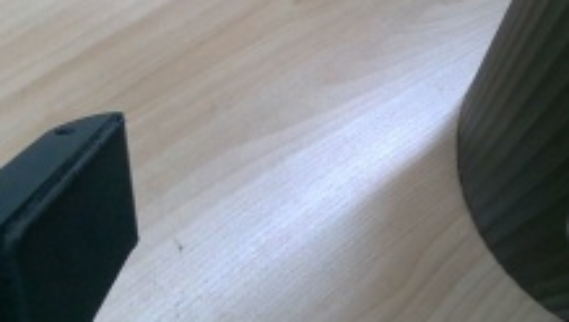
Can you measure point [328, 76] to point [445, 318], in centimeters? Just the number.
14.7

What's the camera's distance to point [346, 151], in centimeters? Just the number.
30.7

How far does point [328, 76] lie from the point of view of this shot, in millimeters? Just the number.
325

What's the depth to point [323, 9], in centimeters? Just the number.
34.2

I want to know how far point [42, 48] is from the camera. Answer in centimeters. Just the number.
33.3

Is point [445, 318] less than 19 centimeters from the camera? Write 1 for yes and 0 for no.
0

